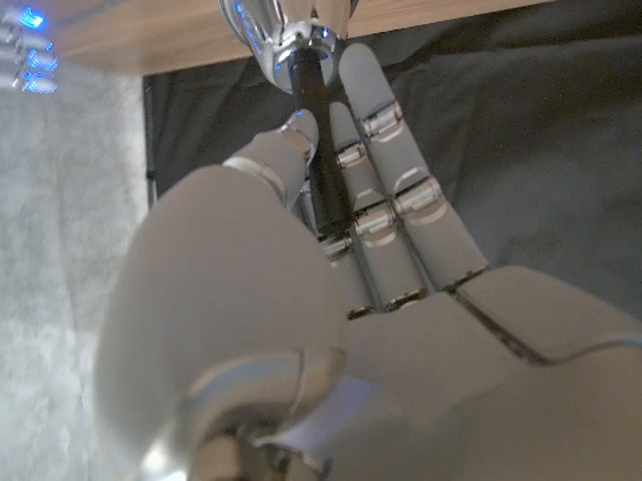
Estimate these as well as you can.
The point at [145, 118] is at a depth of 91 centimetres.
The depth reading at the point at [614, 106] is 41 centimetres.
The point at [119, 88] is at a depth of 87 centimetres.
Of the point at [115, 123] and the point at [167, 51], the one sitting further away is the point at [115, 123].
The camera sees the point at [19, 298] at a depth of 73 centimetres.
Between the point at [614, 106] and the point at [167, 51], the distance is 82 centimetres.
